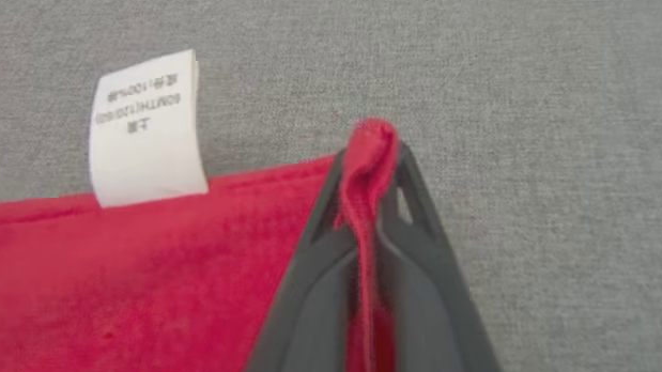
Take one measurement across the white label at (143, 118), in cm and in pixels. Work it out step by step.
Physical span ≈ 3.1 cm
Opposite edges: (138, 64), (151, 199)
Span in pixels = √((151 - 138)² + (199 - 64)²) = 136 px
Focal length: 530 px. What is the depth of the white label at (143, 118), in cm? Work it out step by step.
Distance = focal length · physical span / span in pixels = 530 · 3.1 / 136 = 12.1 cm
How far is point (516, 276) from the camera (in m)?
0.126
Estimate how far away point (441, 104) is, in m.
0.159
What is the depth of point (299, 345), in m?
0.062
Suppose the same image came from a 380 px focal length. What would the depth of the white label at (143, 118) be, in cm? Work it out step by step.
Distance = focal length · physical span / span in pixels = 380 · 3.1 / 136 = 8.7 cm
